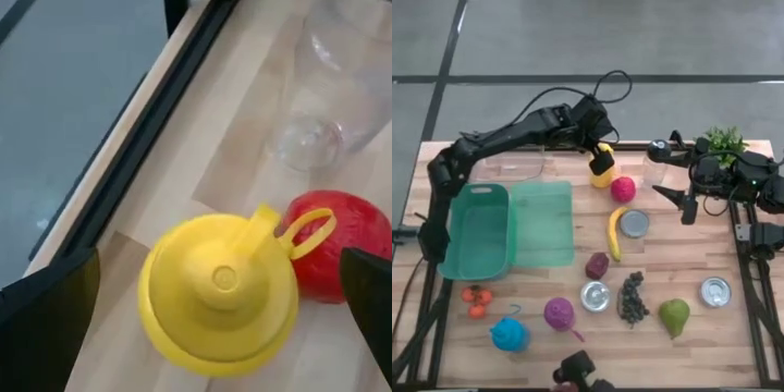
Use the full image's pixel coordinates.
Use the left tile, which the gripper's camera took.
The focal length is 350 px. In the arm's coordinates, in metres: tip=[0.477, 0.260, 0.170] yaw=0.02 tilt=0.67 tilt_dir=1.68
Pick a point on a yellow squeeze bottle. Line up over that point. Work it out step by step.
Yellow squeeze bottle: at (218, 293)
Going straight down, the gripper lands at: (223, 261)
Offset right in the picture ≈ -0.002 m
Offset up in the picture ≈ -0.010 m
Picture right, in the arm's axes = (cos(yaw), sin(yaw)) = (cos(0.02), sin(0.02)) = (1.000, 0.020)
Picture up, in the arm's axes = (-sin(yaw), cos(yaw)) = (-0.020, 1.000)
Move = offset right × picture right + offset up × picture up = -0.002 × (1.000, 0.020) + (-0.010) × (-0.020, 1.000) = (-0.002, -0.010) m
Goal = tip + move = (0.477, 0.260) + (-0.002, -0.010) = (0.475, 0.250) m
Length of the move = √((-0.002)² + (-0.010)²) = 0.010 m
Lined up before the move (within 0.02 m)? 0.010 < 0.02, so yes
